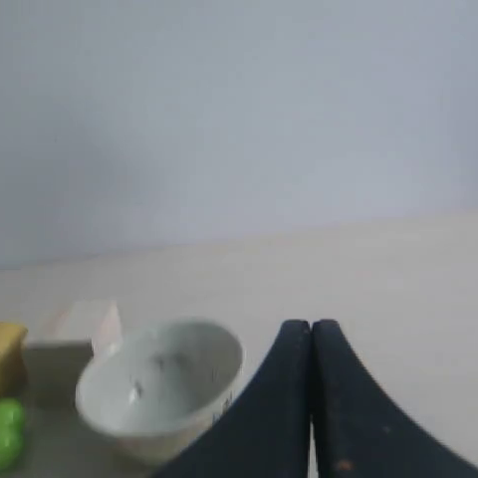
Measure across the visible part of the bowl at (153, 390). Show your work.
Actual size ≈ 12.4 cm
Opposite edges: (100, 435), (227, 329)
Size in pixels = √((227 − 100)² + (435 − 329)²) = 165 px
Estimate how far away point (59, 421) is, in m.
0.413
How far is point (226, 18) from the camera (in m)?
0.583
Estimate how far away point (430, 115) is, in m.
0.672
